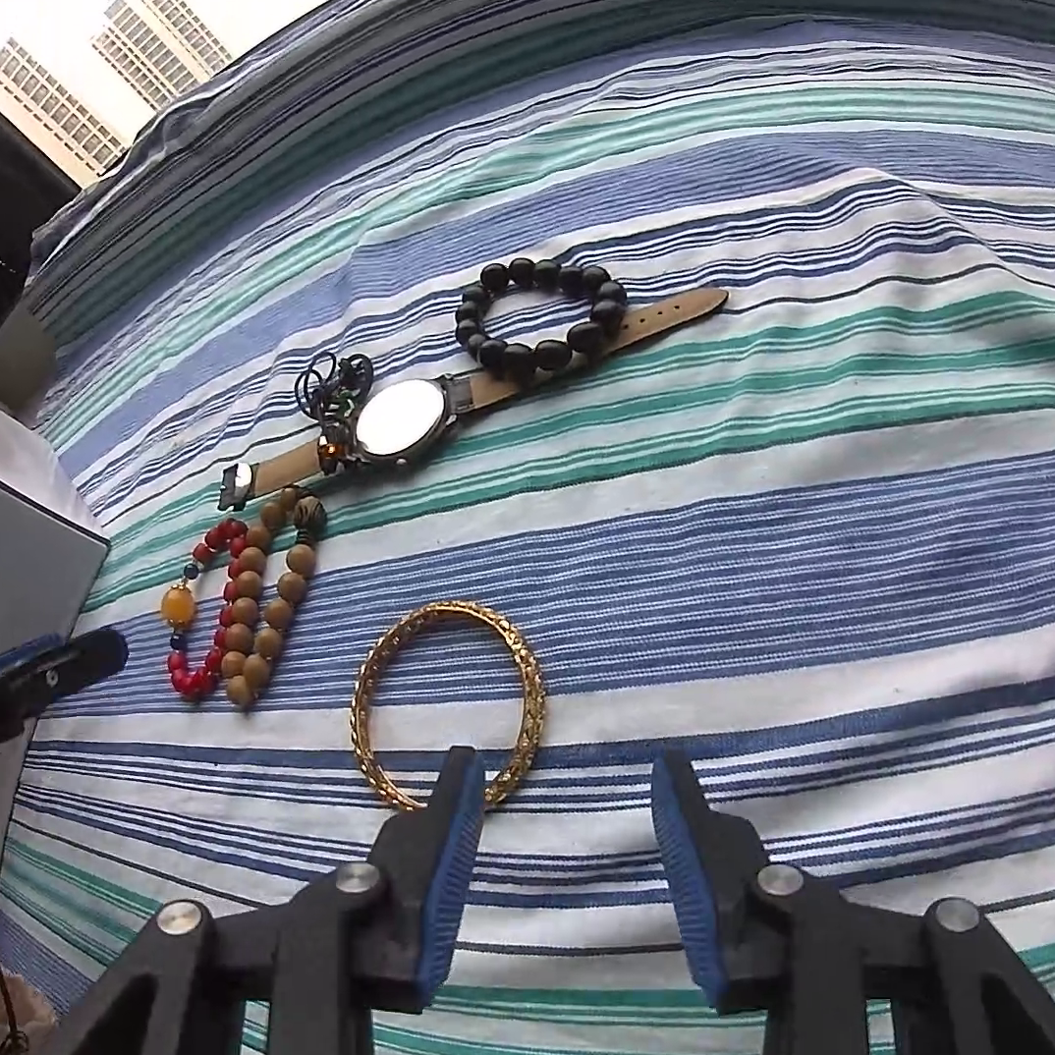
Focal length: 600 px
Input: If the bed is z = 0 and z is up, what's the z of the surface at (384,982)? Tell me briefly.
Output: Its height is 9.0 centimeters.
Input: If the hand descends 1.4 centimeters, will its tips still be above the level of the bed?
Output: yes
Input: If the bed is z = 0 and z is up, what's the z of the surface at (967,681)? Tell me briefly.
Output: It's 0.0 centimeters up.
